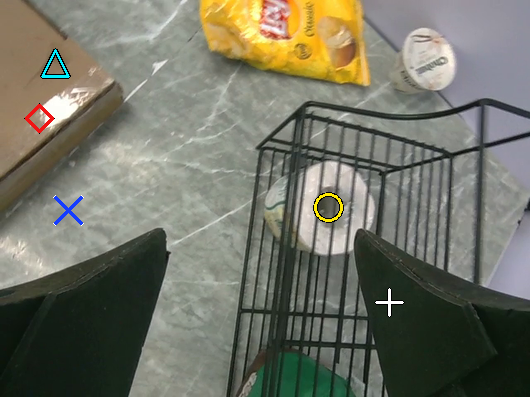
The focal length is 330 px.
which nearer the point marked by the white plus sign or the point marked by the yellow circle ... point marked by the white plus sign
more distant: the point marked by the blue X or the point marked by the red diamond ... point marked by the blue X
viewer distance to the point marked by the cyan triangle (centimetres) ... 32.8
